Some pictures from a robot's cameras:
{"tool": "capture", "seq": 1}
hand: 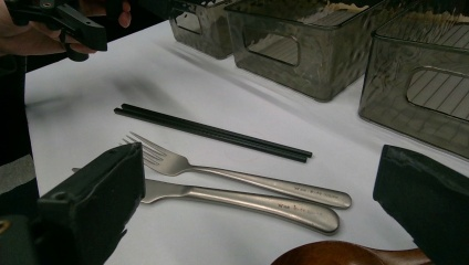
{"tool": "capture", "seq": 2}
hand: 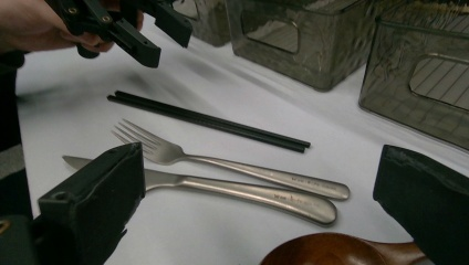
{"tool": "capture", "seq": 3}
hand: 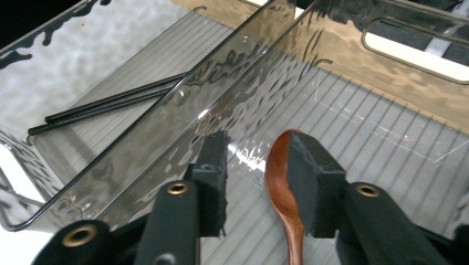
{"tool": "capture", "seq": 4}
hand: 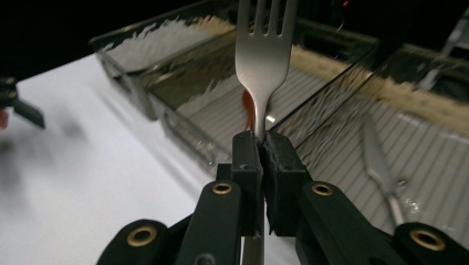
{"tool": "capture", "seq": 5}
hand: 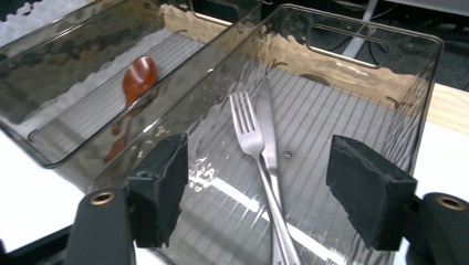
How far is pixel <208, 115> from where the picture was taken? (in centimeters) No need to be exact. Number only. 23
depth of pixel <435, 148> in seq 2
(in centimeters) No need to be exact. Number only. 17
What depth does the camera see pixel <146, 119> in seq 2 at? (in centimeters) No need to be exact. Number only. 25
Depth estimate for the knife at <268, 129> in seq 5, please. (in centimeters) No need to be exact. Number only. 25
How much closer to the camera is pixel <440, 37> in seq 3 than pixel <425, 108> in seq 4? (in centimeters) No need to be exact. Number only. 13
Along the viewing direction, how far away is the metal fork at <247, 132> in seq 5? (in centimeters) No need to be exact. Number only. 24
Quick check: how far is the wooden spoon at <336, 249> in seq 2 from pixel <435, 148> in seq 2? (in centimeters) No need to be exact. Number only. 11
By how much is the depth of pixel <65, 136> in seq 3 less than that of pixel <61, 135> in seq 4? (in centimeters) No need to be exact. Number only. 10
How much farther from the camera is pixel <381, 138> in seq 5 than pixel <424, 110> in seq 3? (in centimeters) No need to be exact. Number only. 4
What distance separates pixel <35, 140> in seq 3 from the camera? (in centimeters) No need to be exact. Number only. 24
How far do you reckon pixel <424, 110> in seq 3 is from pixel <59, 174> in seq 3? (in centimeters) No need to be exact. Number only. 33
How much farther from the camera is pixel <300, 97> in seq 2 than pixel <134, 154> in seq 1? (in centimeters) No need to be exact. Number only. 16
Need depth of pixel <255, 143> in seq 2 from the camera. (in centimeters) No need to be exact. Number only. 20
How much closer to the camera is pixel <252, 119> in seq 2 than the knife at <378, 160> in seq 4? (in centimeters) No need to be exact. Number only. 4
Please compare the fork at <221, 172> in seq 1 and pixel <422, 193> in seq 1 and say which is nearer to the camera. pixel <422, 193> in seq 1
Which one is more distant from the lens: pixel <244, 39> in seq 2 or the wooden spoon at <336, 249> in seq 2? pixel <244, 39> in seq 2
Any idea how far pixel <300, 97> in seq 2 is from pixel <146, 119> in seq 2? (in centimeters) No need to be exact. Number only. 16
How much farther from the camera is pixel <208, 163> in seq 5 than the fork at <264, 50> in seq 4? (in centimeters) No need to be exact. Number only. 14
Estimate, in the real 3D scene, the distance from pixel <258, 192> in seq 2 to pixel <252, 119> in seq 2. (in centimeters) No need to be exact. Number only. 8
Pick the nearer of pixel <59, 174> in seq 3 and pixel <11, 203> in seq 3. pixel <11, 203> in seq 3
